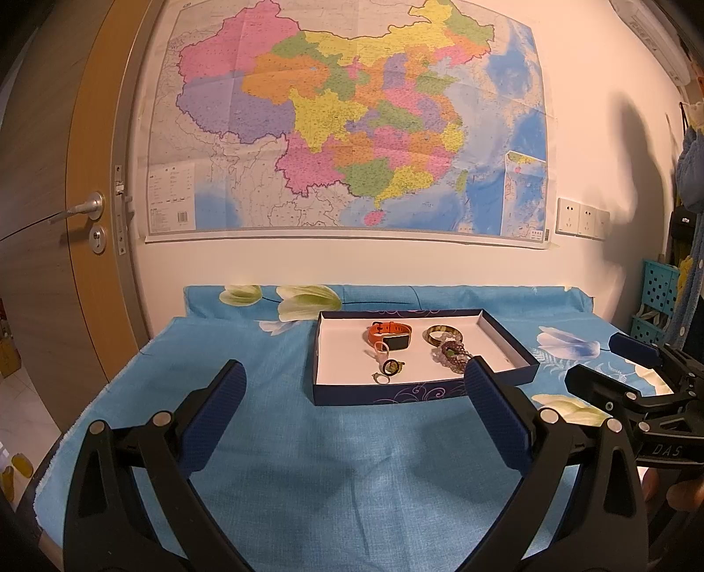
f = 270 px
> Is the table cloth at pixel column 329, row 462 or is the large map at pixel column 347, row 118 the farther one from the camera? Answer in a sentence.
The large map lies farther out.
> Depth reading at the dark blue box tray at pixel column 396, row 390? Round it. Answer in a sentence.
I'd estimate 28cm.
> Need to know the nearer one: the spot at pixel column 280, row 492 or the spot at pixel column 387, row 64. Answer in a sentence.
The spot at pixel column 280, row 492 is closer.
> I want to know how far the spot at pixel column 179, row 462 is from the camera. Round it. Answer in a sentence.
Its depth is about 5cm.
> Checking: how far is the spot at pixel column 361, row 453 from my camera right now? Round it. Tell me briefly.
Roughly 22cm.
> What is the range offset of the spot at pixel column 512, row 270 behind the spot at pixel column 550, row 321? Round it. Tell me briefly.
Estimated 7cm.
